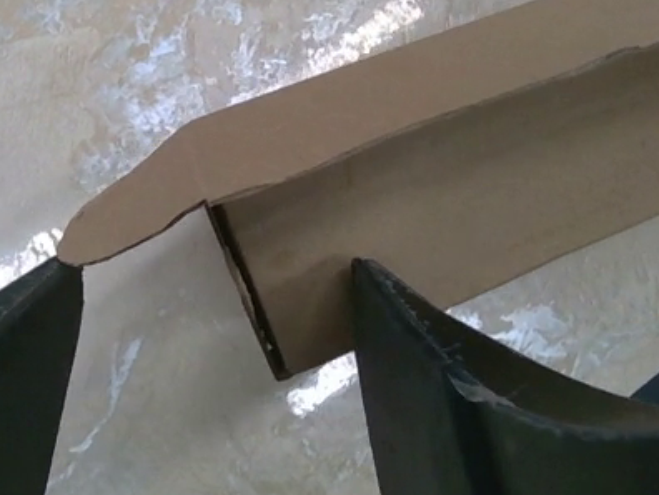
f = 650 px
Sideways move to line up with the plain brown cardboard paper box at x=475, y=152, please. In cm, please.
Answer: right by 6.1
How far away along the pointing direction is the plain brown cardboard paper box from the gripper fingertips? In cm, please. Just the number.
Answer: 2.2
